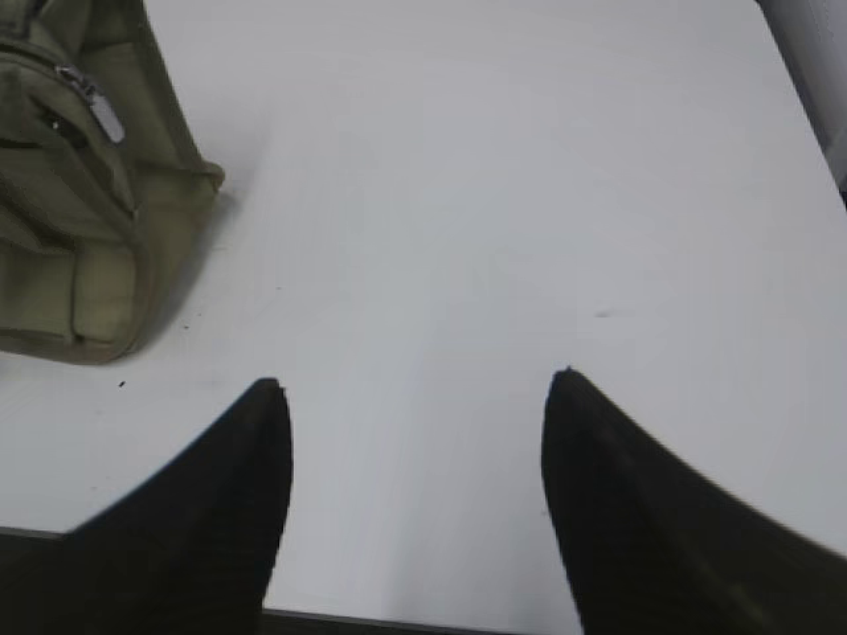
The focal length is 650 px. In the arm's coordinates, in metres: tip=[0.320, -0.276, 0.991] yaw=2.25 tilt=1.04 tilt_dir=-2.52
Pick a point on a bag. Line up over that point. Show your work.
Bag: pixel (110, 188)
Where the gripper would land: (368, 621)
Offset right in the image ~ -0.128 m
Offset up in the image ~ 0.168 m
Image right, in the arm's axes = (cos(yaw), sin(yaw)) = (cos(2.25), sin(2.25)) = (-0.628, 0.778)
Image up, in the arm's axes = (-sin(yaw), cos(yaw)) = (-0.778, -0.628)
Move = offset right * image right + offset up * image up = -0.128 * (-0.628, 0.778) + 0.168 * (-0.778, -0.628) = (-0.050, -0.205) m
Target = tip + move = (0.320, -0.276) + (-0.050, -0.205) = (0.270, -0.481) m
Distance to move = sqrt((-0.050)**2 + (-0.205)**2) = 0.211 m
Lined up before the move (within 0.02 m)? 0.211 >= 0.02, so no
